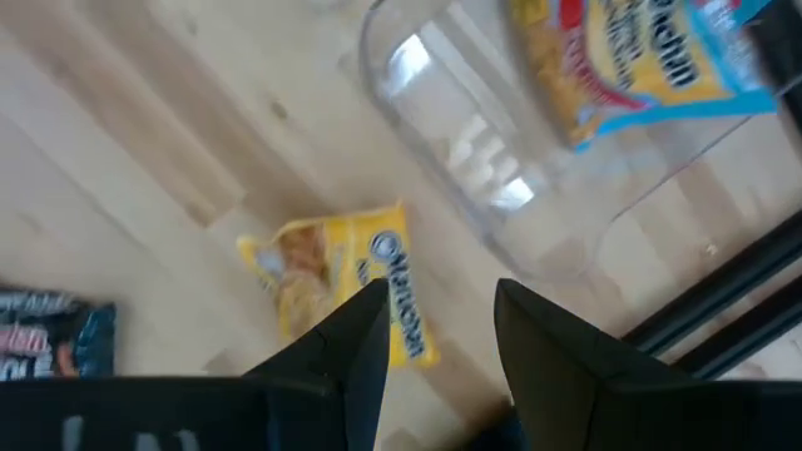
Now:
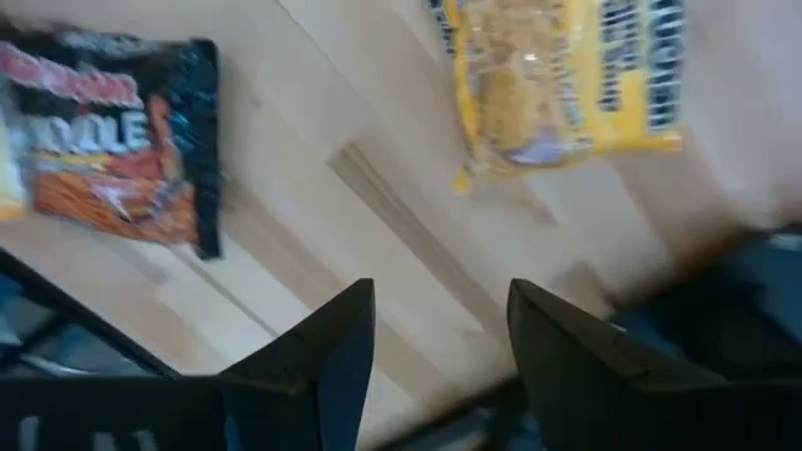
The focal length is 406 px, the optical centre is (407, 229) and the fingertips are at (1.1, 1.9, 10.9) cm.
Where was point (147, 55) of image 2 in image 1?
[59, 314]
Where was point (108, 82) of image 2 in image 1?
[26, 335]
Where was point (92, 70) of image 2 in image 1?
[14, 327]
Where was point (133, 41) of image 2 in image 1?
[50, 299]
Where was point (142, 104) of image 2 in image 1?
[50, 348]
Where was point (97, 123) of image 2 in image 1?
[14, 364]
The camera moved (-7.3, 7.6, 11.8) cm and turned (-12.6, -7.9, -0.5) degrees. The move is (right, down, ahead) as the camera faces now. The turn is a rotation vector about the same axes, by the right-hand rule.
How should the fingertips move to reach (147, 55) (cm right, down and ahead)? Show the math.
Same point in image 1: (59, 314)
Lens distortion: small
Without the rotation = (59, 314) rotated by (12.6, 7.9, 0.5) degrees = (151, 217)
Shift in y = 217 − 55 = 162 px
Pixels from centre = 217 − 229 = -12 px
Depth = (focal length × move down − pixels from centre × move ahead) ÷ shift = (406 × 7.6 − (-12) × 11.8) ÷ 162 = (3085.6 − (-141.6)) ÷ 162 = 3227.2 ÷ 162 = 19.9 cm
Right of the camera ≈ -13.0 cm
Down from the camera ≈ -8.7 cm
Offset = (right, down, depth) − fingertips = (-13.0, -8.7, 19.9) − (1.1, 1.9, 10.9) = (-14.1, -10.6, 9.0) cm
Would the fingertips close on that exact spot? no
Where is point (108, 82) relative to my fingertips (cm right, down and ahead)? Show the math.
Same point in image 1: (26, 335)
Lens distortion: small
Without the rotation = (26, 335) rotated by (12.6, 7.9, 0.5) degrees = (128, 235)
Shift in y = 235 − 82 = 153 px
Pixels from centre = 235 − 229 = 6 px
Depth = (focal length × move down − pixels from centre × move ahead) ÷ shift = (406 × 7.6 − 6 × 11.8) ÷ 153 = (3085.6 − 70.8) ÷ 153 = 3014.8 ÷ 153 = 19.7 cm
Right of the camera ≈ -14.8 cm
Down from the camera ≈ -7.3 cm
Offset = (right, down, depth) − fingertips = (-14.8, -7.3, 19.7) − (1.1, 1.9, 10.9) = (-15.9, -9.2, 8.8) cm
Would the fingertips close on that exact spot? no
